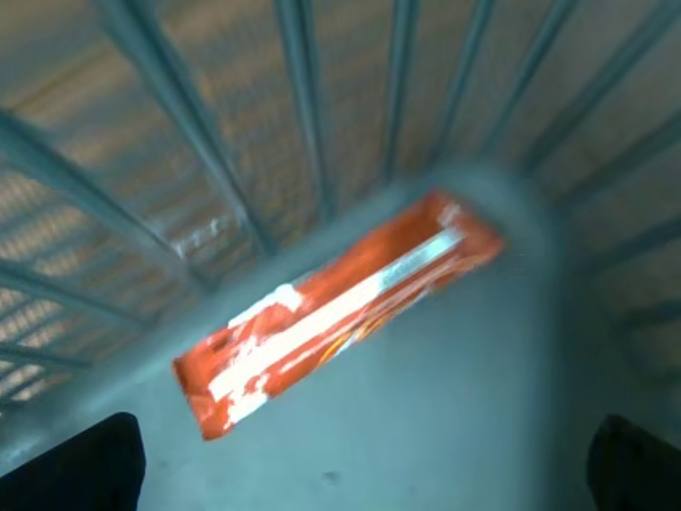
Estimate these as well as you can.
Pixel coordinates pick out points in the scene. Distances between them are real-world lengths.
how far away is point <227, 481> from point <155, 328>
8.7cm
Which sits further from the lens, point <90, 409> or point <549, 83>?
Point <90, 409>
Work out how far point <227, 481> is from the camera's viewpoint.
26.8cm
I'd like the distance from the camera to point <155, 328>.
26.8cm
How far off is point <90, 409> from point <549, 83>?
27.6cm
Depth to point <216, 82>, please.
13.6cm
